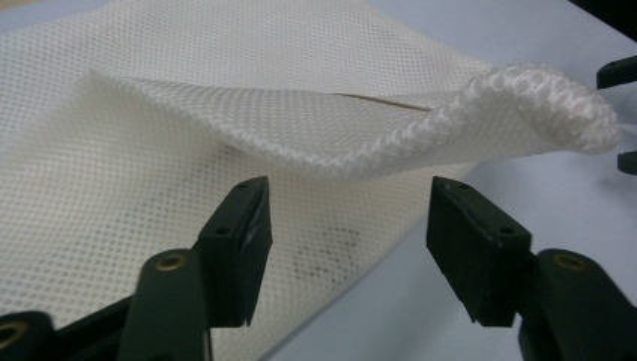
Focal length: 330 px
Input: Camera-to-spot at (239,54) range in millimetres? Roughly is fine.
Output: 259
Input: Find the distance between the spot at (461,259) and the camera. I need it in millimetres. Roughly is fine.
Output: 84
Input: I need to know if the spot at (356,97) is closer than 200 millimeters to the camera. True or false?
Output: False.
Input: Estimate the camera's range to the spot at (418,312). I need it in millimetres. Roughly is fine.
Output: 195
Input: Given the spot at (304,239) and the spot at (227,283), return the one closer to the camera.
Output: spot at (227,283)
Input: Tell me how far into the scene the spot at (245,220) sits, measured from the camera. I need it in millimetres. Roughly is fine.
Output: 82
